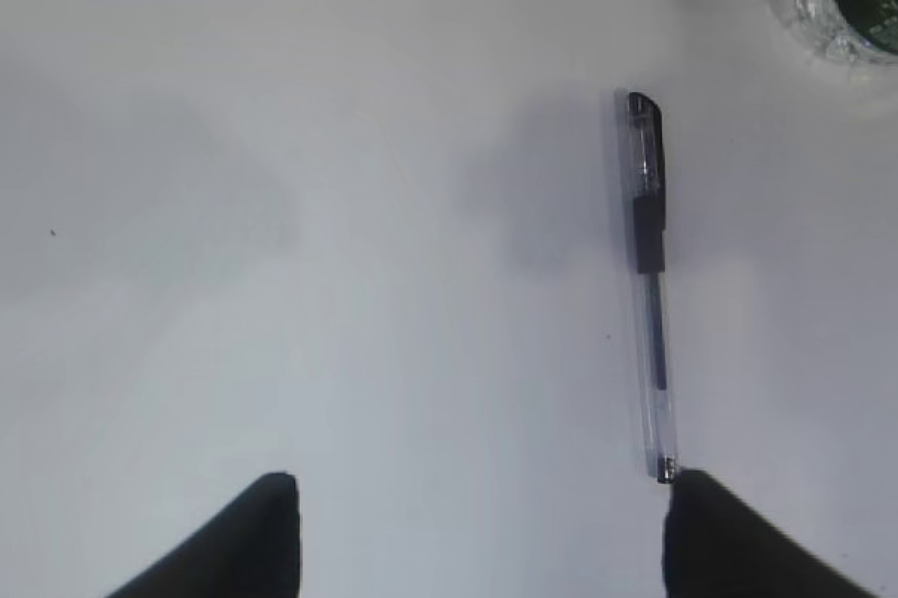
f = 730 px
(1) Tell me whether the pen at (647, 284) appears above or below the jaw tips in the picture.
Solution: above
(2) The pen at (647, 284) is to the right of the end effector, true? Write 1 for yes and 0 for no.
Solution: 1
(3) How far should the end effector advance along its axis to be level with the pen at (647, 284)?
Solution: 17.3 cm
